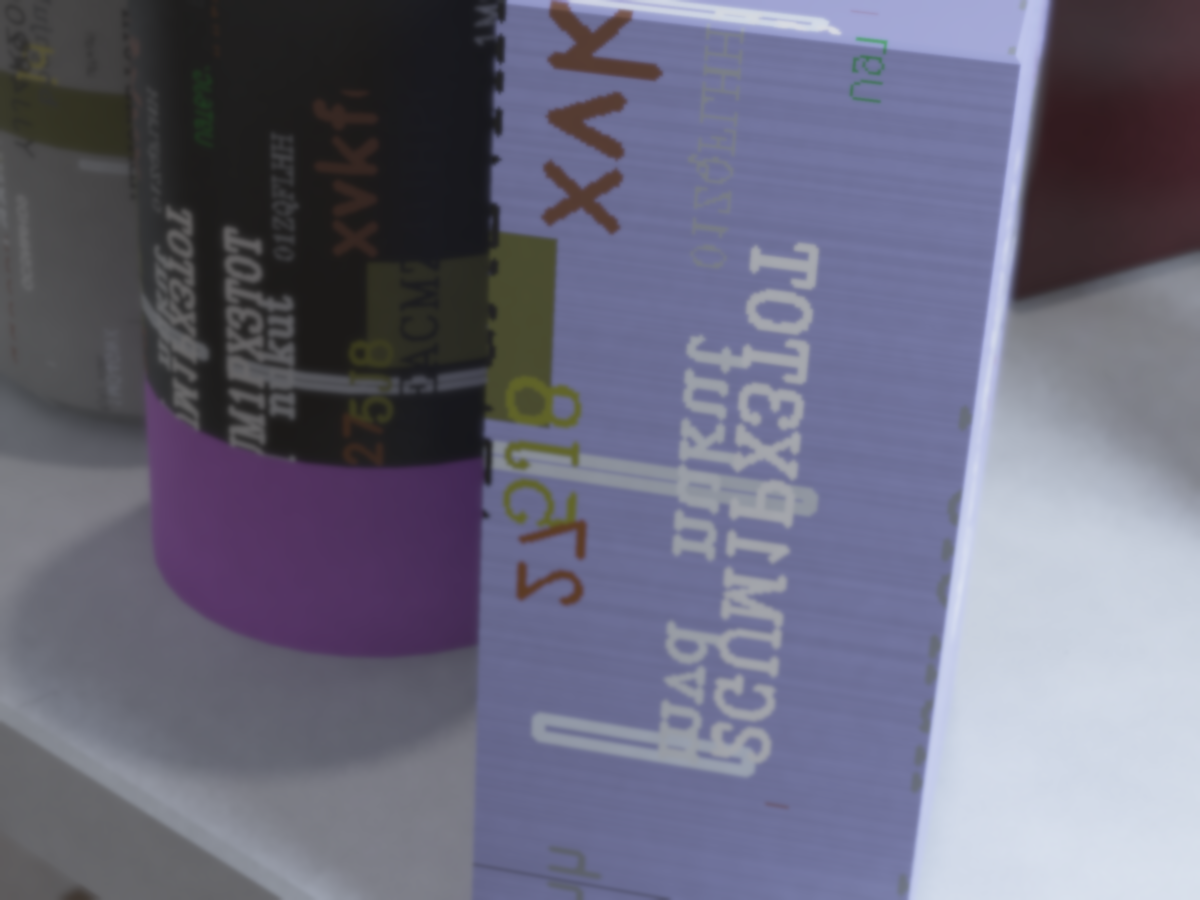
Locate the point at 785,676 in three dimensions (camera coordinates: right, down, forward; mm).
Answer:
(26, 32, 348)

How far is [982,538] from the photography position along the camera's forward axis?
0.509 meters

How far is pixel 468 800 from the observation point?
16.67 inches

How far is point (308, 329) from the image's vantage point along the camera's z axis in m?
0.428

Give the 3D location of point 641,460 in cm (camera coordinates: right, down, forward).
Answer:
(0.6, 0.1, 33.7)

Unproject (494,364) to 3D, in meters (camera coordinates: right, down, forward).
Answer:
(-0.014, -0.011, 0.336)

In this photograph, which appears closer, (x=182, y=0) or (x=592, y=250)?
(x=592, y=250)

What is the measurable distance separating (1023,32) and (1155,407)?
0.880ft

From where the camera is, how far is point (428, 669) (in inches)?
18.02

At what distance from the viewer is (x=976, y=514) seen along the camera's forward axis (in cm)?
43.4

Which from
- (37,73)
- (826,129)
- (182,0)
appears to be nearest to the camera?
(826,129)

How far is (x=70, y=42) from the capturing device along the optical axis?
48.8cm

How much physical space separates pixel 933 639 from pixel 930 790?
0.206 feet

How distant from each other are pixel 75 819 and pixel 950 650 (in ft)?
0.514

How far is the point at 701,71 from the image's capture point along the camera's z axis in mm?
310

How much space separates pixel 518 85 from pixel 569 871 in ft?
0.404

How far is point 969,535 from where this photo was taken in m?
0.403

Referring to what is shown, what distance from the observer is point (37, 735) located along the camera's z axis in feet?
1.431

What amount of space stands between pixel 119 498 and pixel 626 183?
0.713 ft

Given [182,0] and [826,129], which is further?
[182,0]

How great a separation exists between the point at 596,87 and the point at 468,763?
0.514 ft

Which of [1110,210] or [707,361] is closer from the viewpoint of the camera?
[707,361]

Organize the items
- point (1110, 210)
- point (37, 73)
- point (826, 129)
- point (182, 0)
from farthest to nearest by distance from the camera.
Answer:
1. point (1110, 210)
2. point (37, 73)
3. point (182, 0)
4. point (826, 129)
